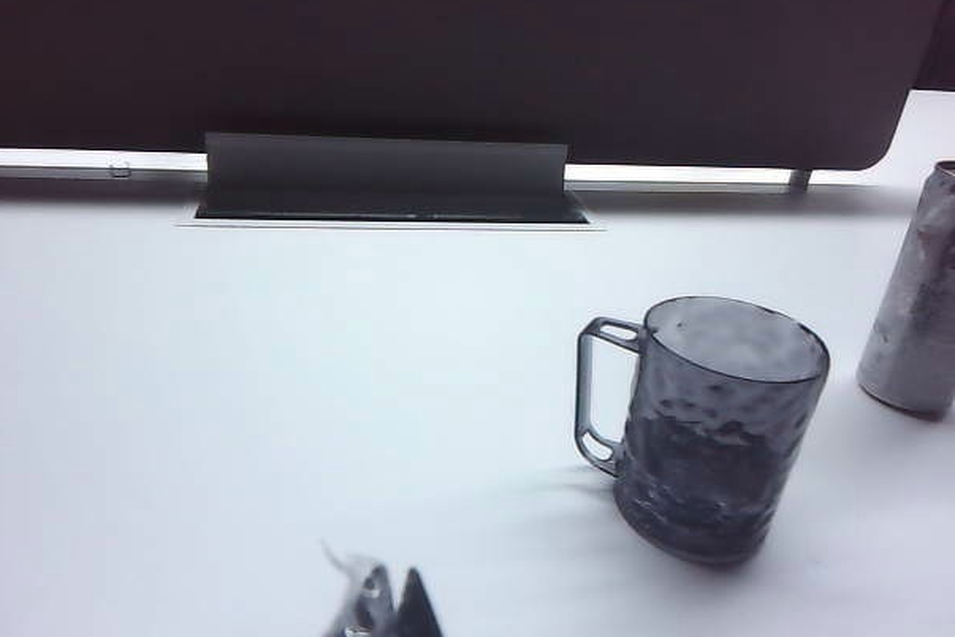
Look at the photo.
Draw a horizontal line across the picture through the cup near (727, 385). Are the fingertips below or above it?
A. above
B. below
B
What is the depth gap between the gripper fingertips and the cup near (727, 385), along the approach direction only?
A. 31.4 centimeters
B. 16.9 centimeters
B
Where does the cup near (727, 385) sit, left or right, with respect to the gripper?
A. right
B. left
A
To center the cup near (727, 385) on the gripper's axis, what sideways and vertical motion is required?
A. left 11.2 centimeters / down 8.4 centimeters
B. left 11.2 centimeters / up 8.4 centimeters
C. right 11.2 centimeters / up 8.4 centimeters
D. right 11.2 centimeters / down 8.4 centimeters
D
